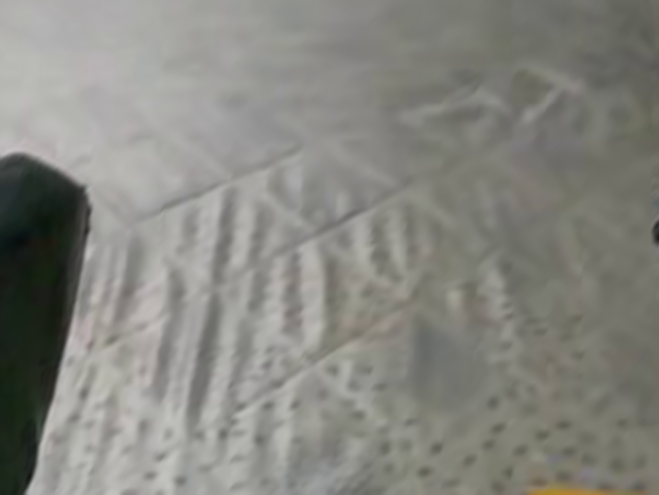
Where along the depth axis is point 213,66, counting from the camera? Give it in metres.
It's roughly 0.906 metres from the lens.

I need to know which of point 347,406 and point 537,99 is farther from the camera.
point 537,99

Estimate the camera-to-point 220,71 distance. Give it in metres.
Roughly 0.899 metres.

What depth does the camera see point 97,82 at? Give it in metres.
It's 0.870 metres away.

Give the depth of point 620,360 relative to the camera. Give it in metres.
Approximately 0.638 metres.

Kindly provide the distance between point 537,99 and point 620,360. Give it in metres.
0.348 metres

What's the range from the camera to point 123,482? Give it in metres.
Somewhere near 0.534 metres.

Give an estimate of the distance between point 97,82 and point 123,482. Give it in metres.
About 0.464 metres, straight-line.

